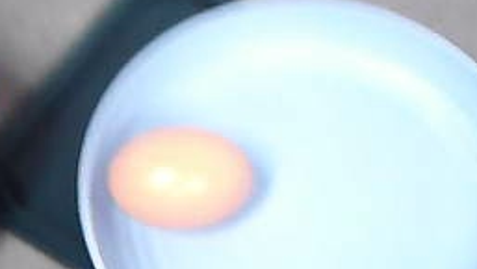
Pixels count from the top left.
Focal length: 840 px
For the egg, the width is 6.0 cm.
